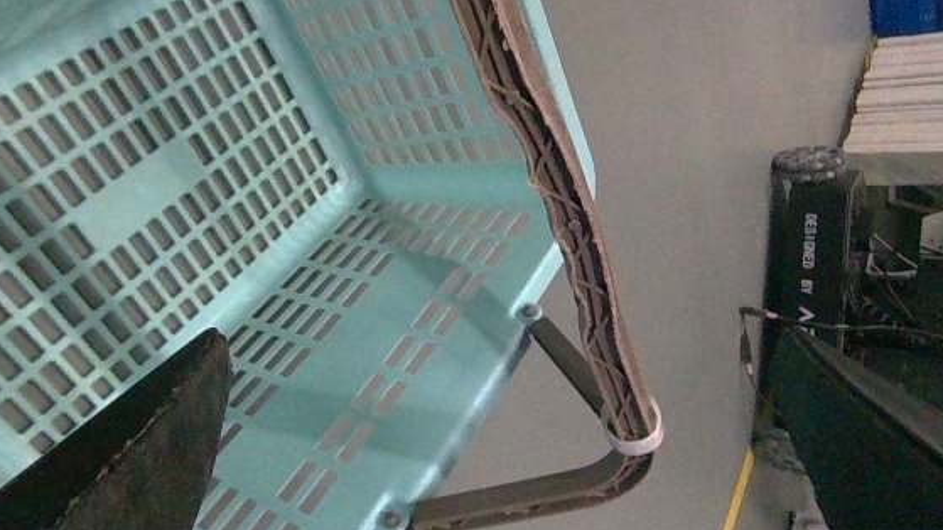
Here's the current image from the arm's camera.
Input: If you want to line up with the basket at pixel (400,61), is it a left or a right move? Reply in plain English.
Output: Left, I think.
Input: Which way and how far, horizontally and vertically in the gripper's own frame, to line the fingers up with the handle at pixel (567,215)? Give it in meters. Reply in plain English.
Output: Aligning the claw with the handle at pixel (567,215) in the end effector's frame takes 0.032 m to the right and 0.036 m down.
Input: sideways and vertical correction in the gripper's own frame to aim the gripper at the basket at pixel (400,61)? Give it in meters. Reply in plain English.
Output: Move 0.030 m to the left and 0.067 m down.
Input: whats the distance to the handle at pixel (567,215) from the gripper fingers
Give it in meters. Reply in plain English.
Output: 0.114 m from the fingertips.
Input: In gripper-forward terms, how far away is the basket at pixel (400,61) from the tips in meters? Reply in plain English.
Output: Looks like 0.369 m.
